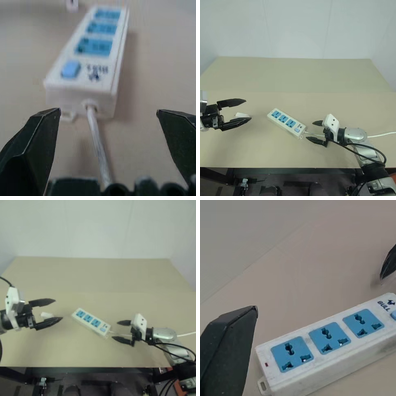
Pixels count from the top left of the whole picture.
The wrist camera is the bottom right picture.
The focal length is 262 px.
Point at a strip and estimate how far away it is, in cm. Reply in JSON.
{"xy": [337, 344], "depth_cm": 25.7}
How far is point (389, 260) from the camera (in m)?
0.350
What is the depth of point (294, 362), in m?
0.243
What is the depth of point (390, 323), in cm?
27.6
